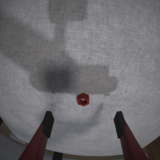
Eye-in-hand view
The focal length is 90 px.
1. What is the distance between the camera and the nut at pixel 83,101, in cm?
15.1 cm.
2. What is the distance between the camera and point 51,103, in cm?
16.6 cm.
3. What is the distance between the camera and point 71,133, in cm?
22.5 cm.
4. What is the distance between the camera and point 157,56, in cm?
10.2 cm.
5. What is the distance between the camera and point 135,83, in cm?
12.9 cm.
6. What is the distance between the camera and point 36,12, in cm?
8.9 cm.
